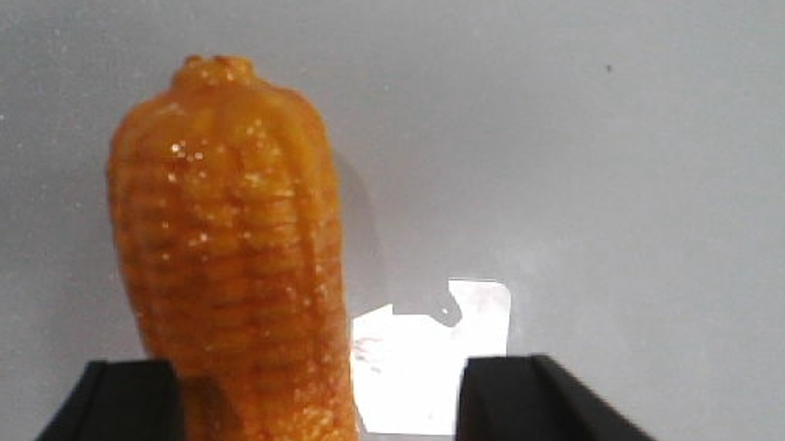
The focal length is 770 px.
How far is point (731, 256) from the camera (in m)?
0.18
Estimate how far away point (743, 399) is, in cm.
18.7
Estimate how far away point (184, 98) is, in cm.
13.5
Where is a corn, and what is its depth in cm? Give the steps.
Position in the image: (223, 195)
Edge pixels: (144, 341), (346, 322)
Size in the image = √((346 − 144)² + (341 − 322)²) = 203 px
Actual size ≈ 3.7 cm
Distance from the camera = focal length × actual size / size in the image = 770 × 3.7 / 203 = 14.0 cm
